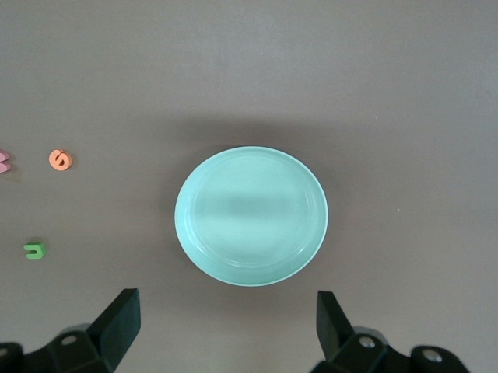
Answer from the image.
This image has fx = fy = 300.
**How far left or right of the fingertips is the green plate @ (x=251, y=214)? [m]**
0.014 m right

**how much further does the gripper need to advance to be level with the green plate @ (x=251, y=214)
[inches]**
9.8 in

